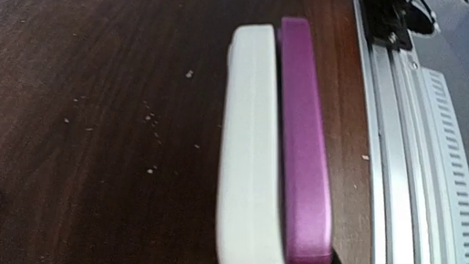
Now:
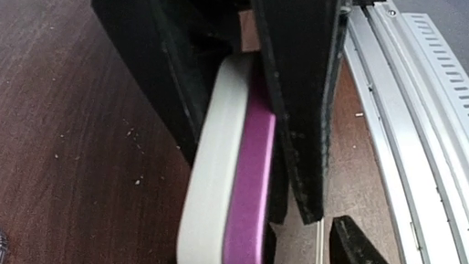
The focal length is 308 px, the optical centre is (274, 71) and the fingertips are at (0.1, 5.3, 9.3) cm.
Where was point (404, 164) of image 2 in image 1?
[392, 213]
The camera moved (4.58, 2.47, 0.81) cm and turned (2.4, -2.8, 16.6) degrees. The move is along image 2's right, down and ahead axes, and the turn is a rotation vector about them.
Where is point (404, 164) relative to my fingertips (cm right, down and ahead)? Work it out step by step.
Same point in image 1: (392, 213)
Lens distortion: too large to triangulate
Depth by eye ≈ 21.7 cm
Right of the camera ≈ 10.1 cm
Down from the camera ≈ 7.2 cm
Offset = (right, down, depth) − fingertips = (10.1, 7.2, 21.7) − (0.1, 5.3, 9.3) = (10.0, 1.9, 12.4) cm
Between the fingers? no
